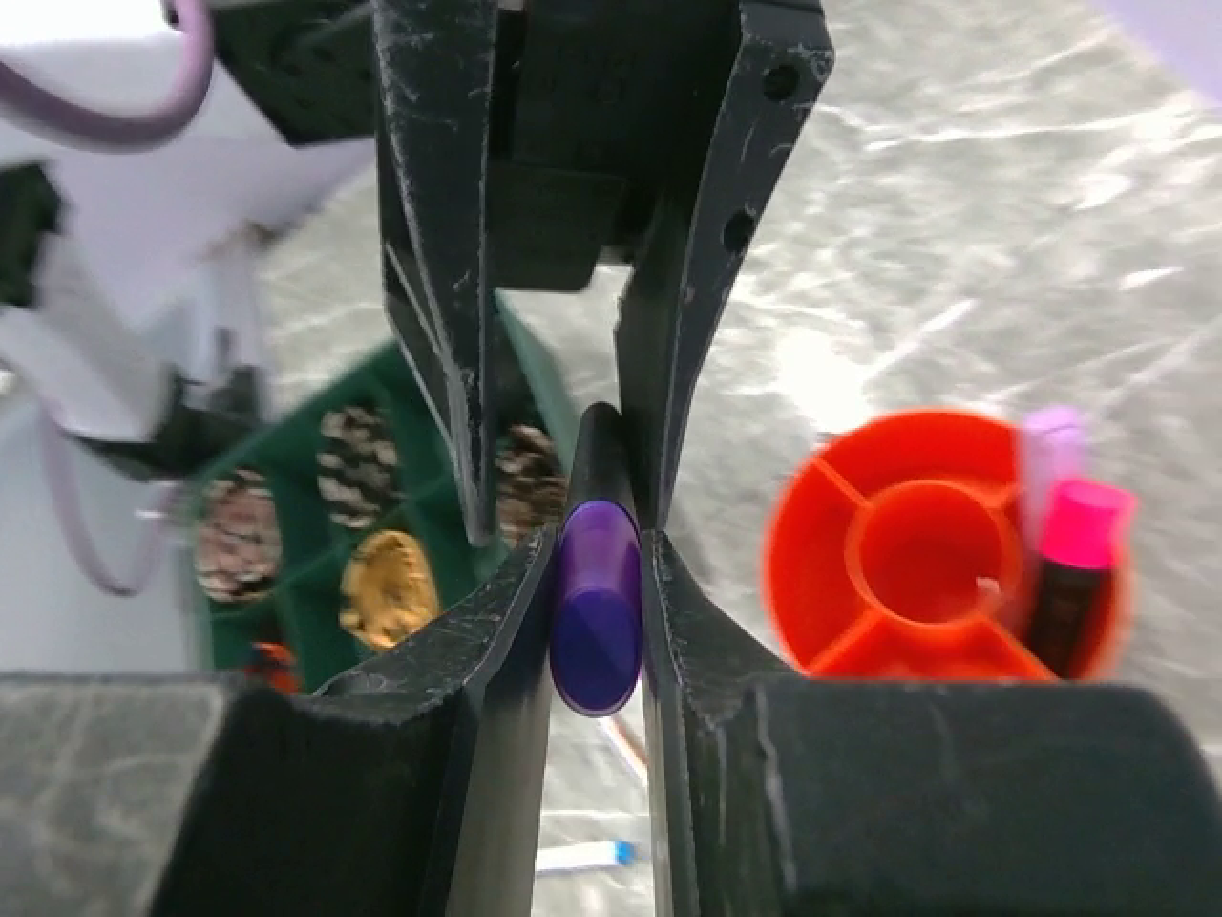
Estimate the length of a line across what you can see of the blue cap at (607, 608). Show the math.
Physical size ≈ 1.1 cm
Edges: (556, 608), (640, 608)
Size in the image = 640 - 556 = 84 px
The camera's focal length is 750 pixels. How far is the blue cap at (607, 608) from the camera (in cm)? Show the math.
Distance = focal length × physical size / size in the image = 750 × 1.1 / 84 = 9.8 cm
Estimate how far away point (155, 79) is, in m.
0.244
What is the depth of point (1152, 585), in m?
0.369
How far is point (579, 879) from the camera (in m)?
0.110
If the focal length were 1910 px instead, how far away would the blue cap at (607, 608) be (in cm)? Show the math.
Distance = focal length × physical size / size in the image = 1910 × 1.1 / 84 = 25.0 cm
